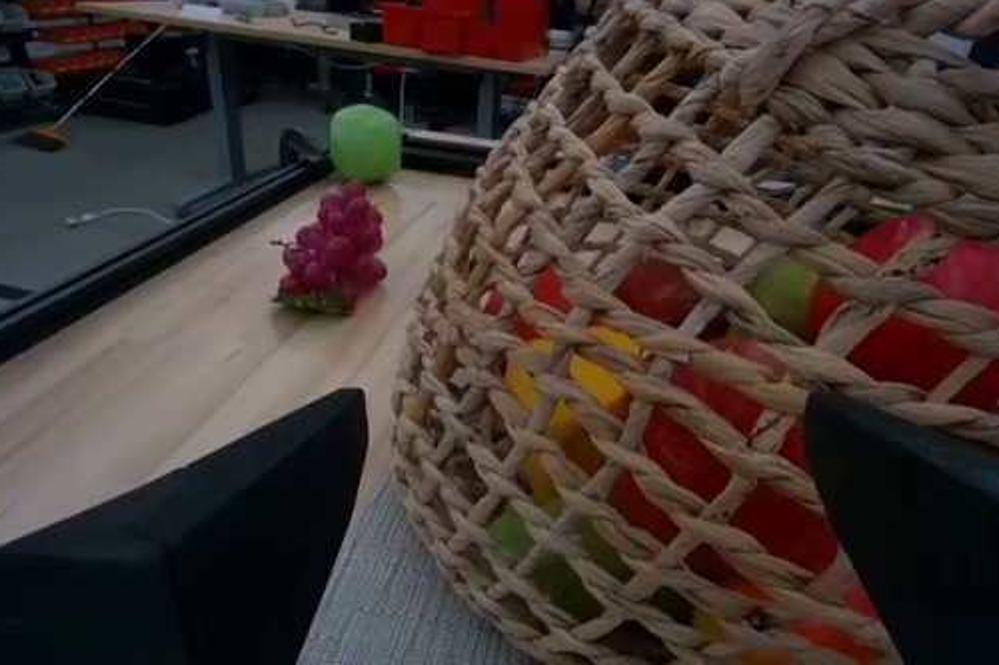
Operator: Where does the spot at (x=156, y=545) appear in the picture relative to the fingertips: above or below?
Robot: Below.
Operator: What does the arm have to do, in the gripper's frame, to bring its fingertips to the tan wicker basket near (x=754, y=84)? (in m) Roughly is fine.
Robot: Right 0.04 m, up 0.05 m and forward 0.06 m.
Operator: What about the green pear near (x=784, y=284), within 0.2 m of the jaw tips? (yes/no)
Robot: Yes.
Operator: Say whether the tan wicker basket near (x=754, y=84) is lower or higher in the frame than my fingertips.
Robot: Higher.
